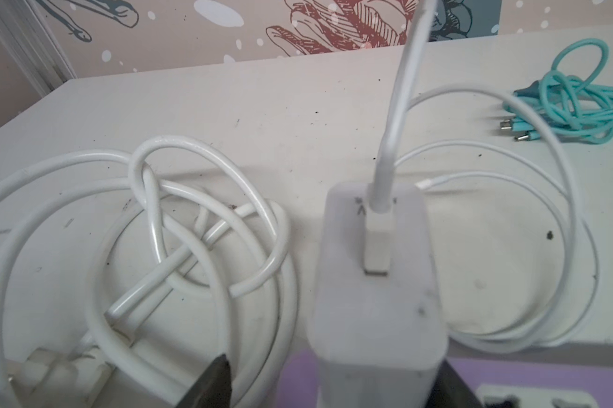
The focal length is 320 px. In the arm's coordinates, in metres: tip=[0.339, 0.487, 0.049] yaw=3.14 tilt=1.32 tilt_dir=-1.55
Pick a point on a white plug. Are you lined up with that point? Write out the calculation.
White plug: at (376, 303)
Where the gripper would land, going straight down: (329, 371)
Error right in the picture ~ 0.014 m
Error up in the picture ~ -0.002 m
Picture right, in the arm's axes = (cos(yaw), sin(yaw)) = (cos(3.14), sin(3.14)) = (-1.000, 0.002)
Picture up, in the arm's axes = (-sin(yaw), cos(yaw)) = (-0.002, -1.000)
Move = error right * picture right + error up * picture up = 0.014 * (-1.000, 0.002) + (-0.002) * (-0.002, -1.000) = (-0.014, 0.002) m
Goal = tip + move = (0.339, 0.487) + (-0.014, 0.002) = (0.325, 0.489) m
Distance to move = sqrt((-0.014)**2 + 0.002**2) = 0.014 m
Lined up (within 0.02 m)? 0.014 < 0.02, so yes
